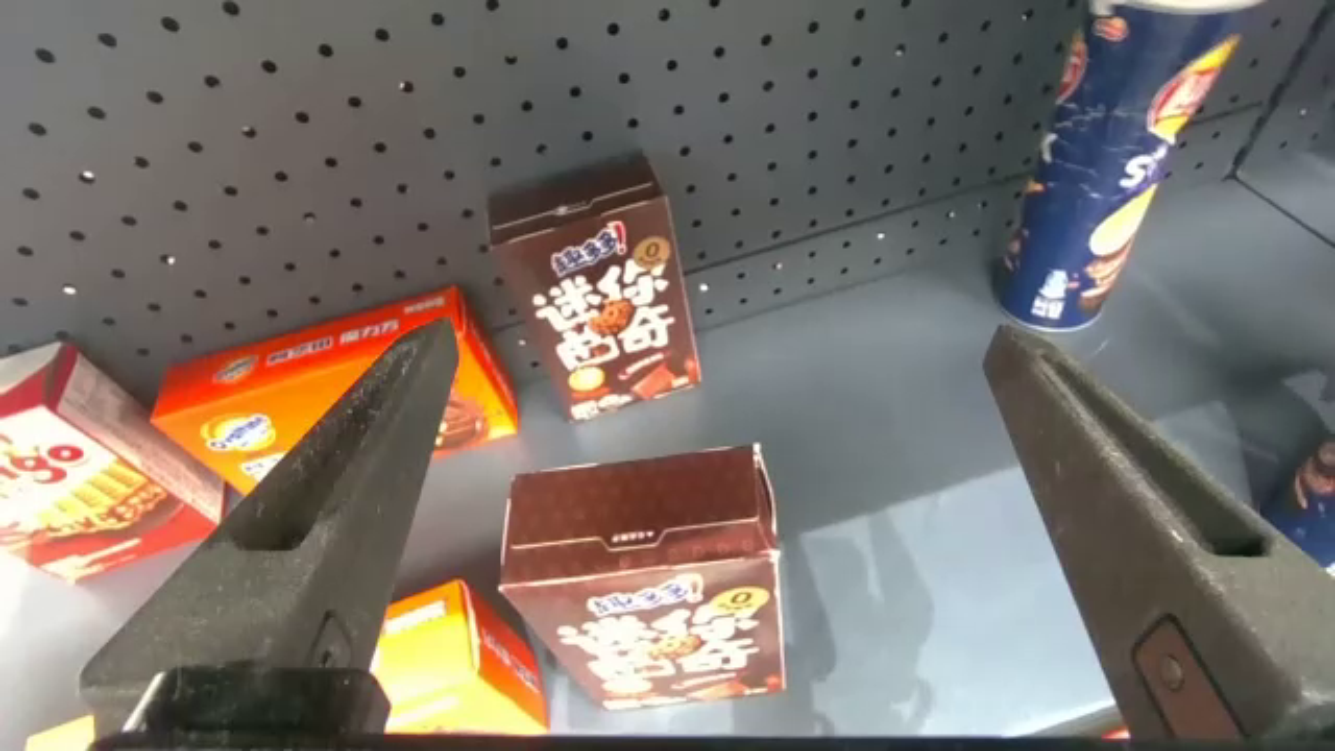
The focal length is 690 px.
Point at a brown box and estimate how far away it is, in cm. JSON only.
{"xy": [641, 539], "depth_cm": 21.7}
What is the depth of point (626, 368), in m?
0.426
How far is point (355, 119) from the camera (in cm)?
32.1
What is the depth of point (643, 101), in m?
0.353
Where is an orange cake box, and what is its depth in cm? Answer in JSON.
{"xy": [455, 670], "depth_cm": 25.2}
